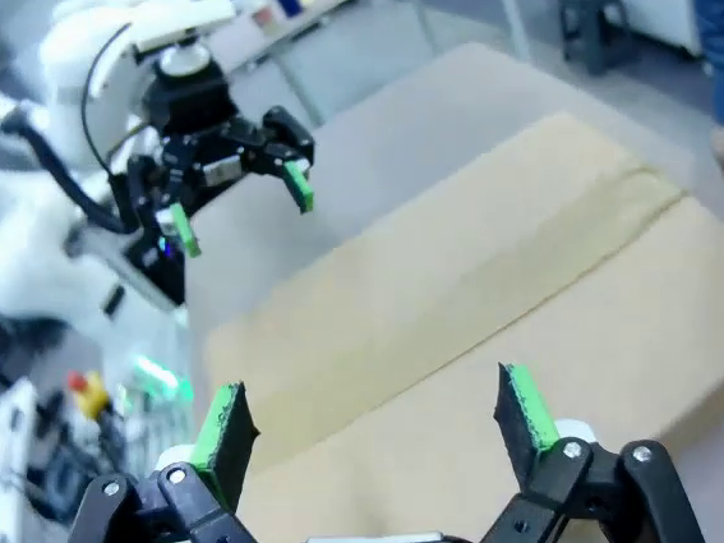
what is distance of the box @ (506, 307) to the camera Somewhere near 262 millimetres.
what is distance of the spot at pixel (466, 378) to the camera Somewhere near 247 millimetres.
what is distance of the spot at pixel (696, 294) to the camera Somewhere near 204 millimetres.
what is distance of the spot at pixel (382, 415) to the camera Somewhere near 257 millimetres.
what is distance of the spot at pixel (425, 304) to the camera Somewhere near 293 millimetres.
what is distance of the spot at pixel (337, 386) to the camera Somewhere near 285 millimetres.
